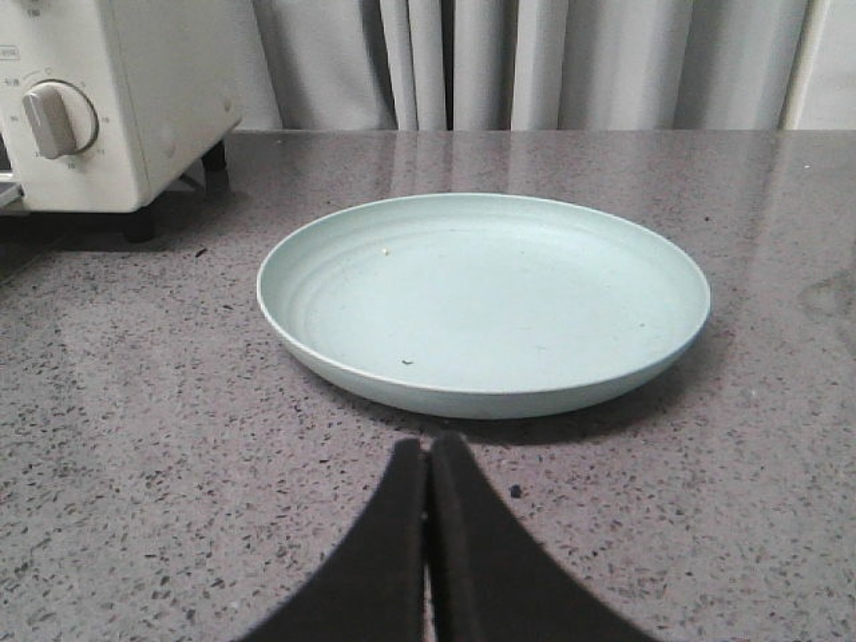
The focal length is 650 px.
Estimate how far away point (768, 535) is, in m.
0.199
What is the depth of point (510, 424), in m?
0.243
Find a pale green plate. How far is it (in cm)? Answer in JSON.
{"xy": [479, 306], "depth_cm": 31.6}
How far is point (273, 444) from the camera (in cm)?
23.5
